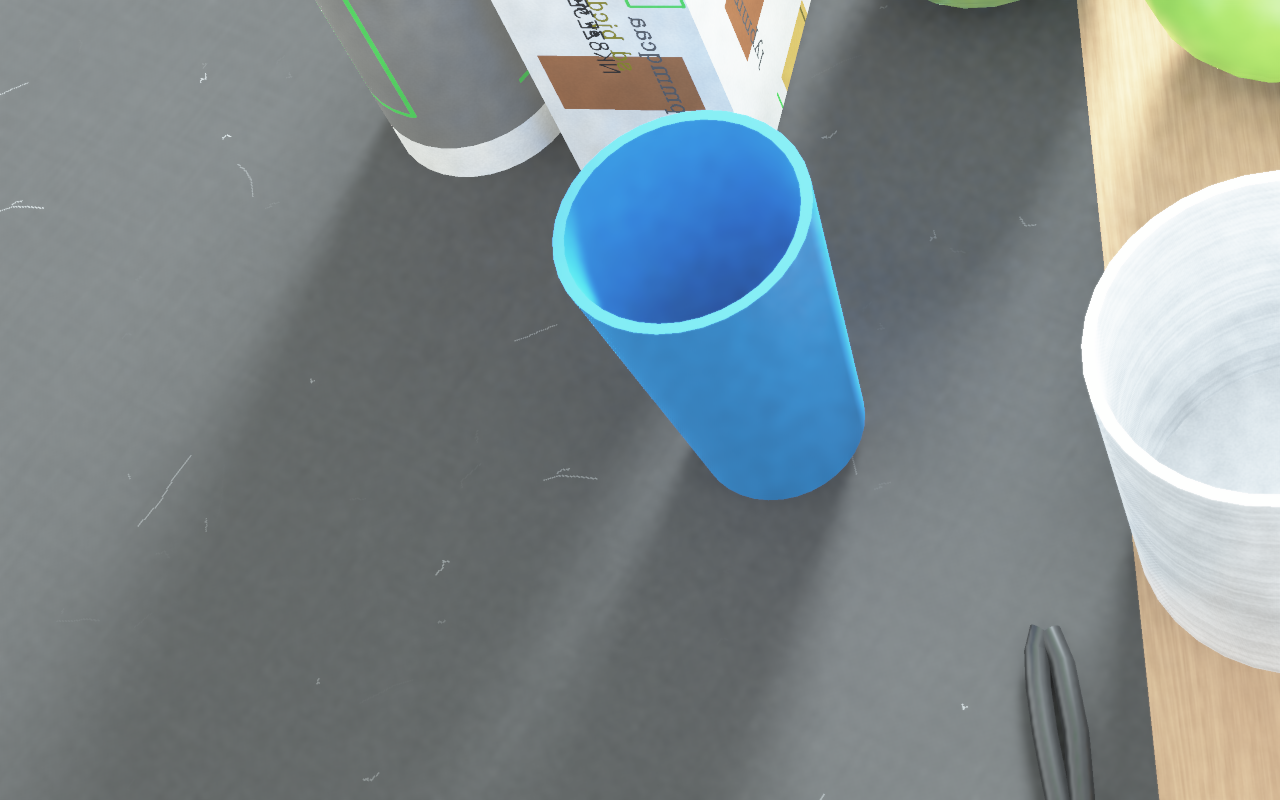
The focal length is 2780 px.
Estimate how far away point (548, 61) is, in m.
0.789
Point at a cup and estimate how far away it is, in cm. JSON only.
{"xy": [695, 255], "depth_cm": 74.2}
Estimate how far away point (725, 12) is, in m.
0.778
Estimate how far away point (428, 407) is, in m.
0.810
